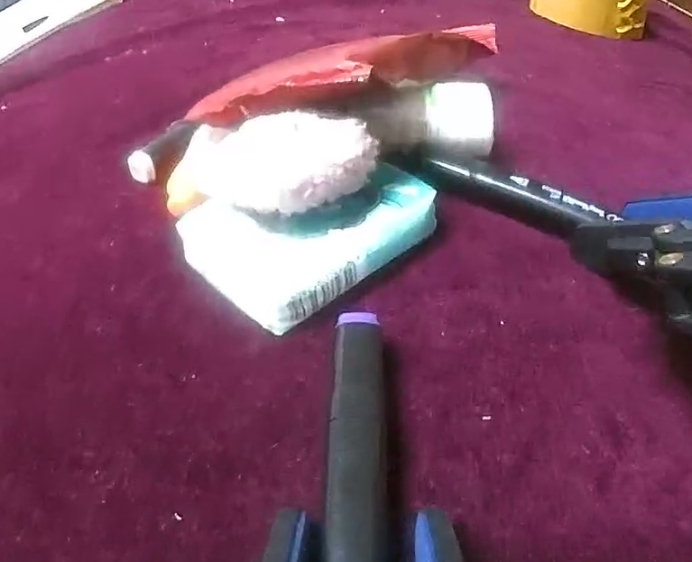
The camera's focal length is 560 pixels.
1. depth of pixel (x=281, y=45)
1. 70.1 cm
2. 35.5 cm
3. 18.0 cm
2.
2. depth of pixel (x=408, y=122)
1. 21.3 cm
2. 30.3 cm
1.
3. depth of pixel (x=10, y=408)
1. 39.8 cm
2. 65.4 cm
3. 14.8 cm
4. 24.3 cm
3.
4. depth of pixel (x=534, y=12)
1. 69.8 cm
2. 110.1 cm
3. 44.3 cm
3.
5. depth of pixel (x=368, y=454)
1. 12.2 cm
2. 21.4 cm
1.
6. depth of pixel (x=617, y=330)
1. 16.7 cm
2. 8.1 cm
1.
